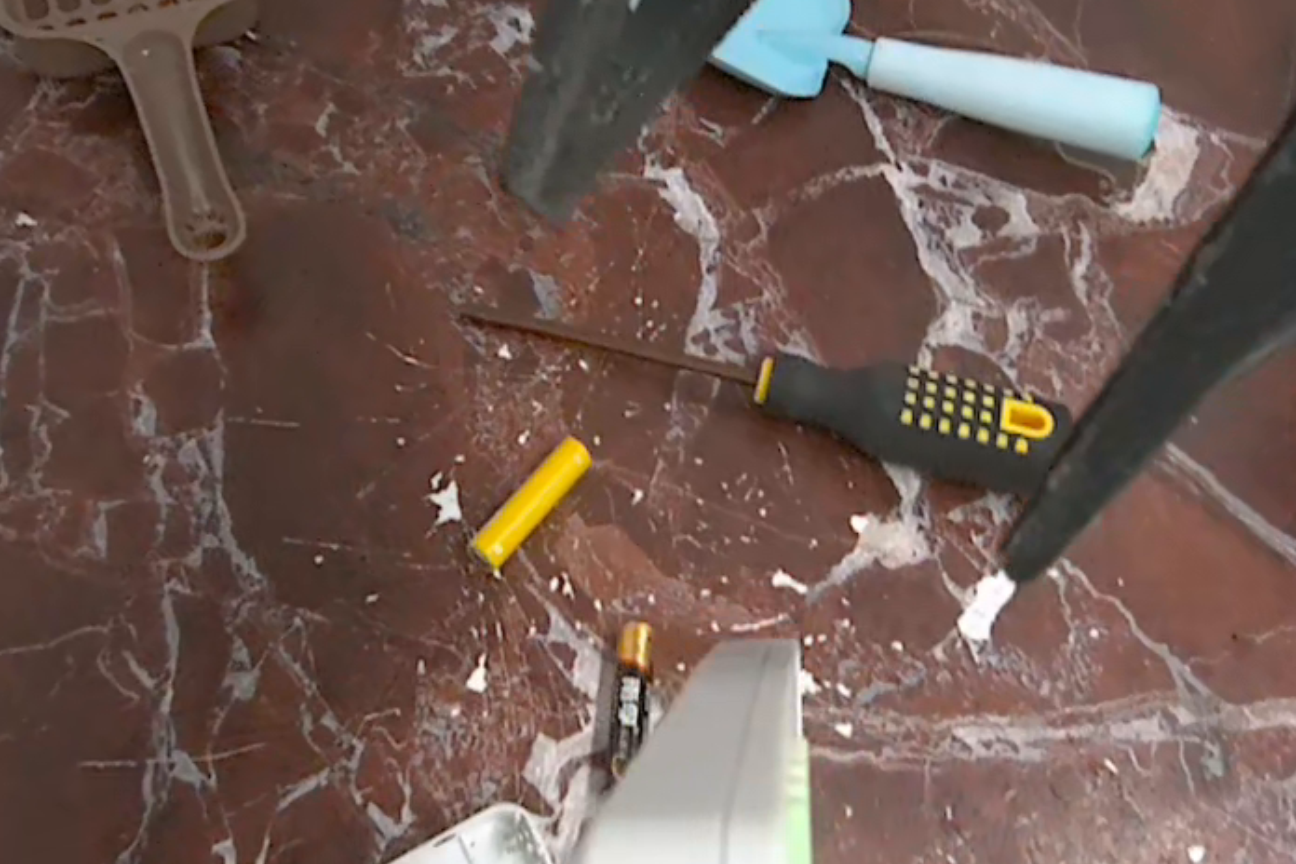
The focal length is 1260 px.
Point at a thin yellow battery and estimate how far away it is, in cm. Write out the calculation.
Pixel: (529, 505)
Edges: (482, 558), (585, 447)
Apparent size = sqrt((585 - 482)**2 + (558 - 447)**2) = 151 px
Real size ~ 4.2 cm
Depth = focal length * real size / apparent size = 1260 * 4.2 / 151 = 35.0 cm
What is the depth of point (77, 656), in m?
0.33
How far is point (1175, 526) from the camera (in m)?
0.38
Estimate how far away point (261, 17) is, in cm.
46.2
